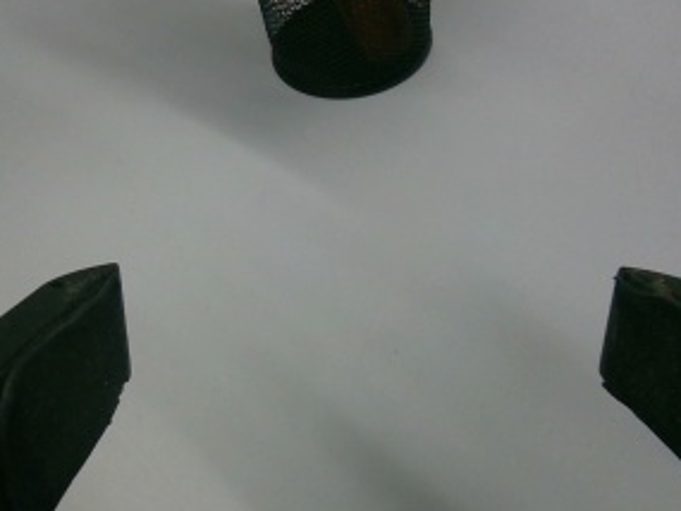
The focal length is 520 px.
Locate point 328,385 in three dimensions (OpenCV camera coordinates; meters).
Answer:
(-0.004, 0.043, 0.172)

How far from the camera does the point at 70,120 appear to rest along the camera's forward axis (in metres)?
0.266

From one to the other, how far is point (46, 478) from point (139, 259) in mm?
155

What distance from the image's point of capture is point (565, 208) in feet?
0.655

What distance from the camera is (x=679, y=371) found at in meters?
0.079

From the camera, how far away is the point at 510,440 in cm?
15.7

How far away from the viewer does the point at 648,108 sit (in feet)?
0.730

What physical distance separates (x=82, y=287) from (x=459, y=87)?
0.209 meters

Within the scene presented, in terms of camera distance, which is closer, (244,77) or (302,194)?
(302,194)

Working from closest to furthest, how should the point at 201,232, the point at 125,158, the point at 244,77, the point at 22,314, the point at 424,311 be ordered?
1. the point at 22,314
2. the point at 424,311
3. the point at 201,232
4. the point at 125,158
5. the point at 244,77

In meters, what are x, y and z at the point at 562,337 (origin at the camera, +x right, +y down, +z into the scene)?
(0.072, 0.027, 0.172)

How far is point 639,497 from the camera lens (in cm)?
14.5

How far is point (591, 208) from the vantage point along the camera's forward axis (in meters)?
0.198

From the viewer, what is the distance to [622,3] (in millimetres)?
264

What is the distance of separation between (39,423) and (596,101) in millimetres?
239

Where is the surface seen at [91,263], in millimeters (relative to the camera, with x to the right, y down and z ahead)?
(-104, 3, 212)

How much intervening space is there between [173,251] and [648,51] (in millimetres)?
231

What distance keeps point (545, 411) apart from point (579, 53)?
0.570 feet

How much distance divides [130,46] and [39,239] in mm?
138

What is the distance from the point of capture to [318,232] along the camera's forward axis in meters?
0.207

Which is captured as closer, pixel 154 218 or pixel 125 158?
pixel 154 218

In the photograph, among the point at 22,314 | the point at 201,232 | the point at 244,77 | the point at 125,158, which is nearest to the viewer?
the point at 22,314

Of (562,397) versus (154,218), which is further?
(154,218)
